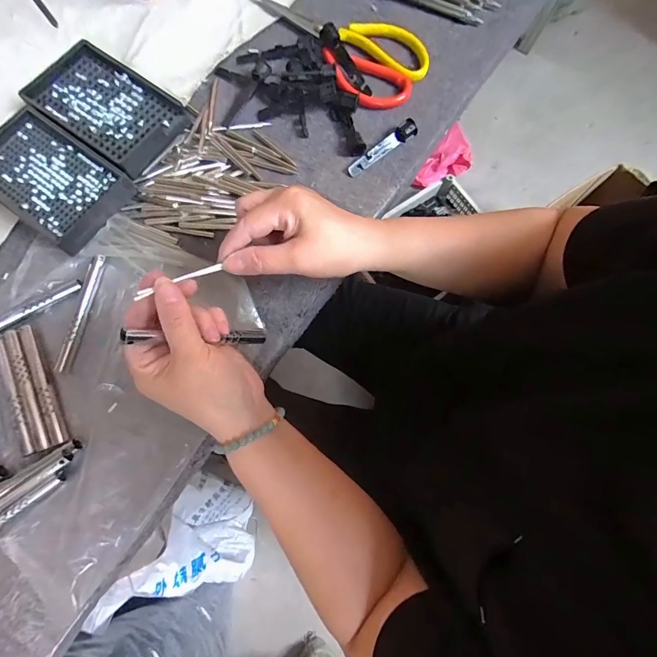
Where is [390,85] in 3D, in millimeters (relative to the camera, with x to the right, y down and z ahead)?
(69, -271, 402)

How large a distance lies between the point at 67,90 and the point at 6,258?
0.594 feet

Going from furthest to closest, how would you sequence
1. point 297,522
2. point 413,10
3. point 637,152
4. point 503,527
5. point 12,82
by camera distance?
point 637,152, point 503,527, point 413,10, point 12,82, point 297,522

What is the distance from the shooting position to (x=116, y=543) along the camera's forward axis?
274 millimetres

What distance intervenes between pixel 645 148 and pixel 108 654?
1.99 m

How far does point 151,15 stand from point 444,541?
2.484 ft

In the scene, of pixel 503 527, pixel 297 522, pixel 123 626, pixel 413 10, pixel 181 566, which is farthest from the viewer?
pixel 181 566

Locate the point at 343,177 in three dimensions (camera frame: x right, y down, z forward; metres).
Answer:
(0.015, -0.156, 0.371)

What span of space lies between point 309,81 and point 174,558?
82.4 centimetres

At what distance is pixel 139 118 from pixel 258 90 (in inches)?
4.92

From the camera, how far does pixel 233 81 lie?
39.1 centimetres

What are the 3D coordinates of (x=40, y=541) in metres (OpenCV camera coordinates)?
(-0.218, 0.161, 0.272)

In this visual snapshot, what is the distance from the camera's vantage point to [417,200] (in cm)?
98.4

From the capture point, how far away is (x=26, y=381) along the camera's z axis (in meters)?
0.31

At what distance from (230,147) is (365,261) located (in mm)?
207

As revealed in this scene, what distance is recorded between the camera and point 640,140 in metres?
1.30

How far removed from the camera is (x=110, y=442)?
0.30m

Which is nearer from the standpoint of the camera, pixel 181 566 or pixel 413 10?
pixel 413 10

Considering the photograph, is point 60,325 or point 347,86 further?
point 347,86

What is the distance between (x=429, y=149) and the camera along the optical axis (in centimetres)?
39.1

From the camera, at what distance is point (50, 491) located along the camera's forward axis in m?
0.29

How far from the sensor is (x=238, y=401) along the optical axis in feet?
0.82

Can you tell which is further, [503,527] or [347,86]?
[503,527]
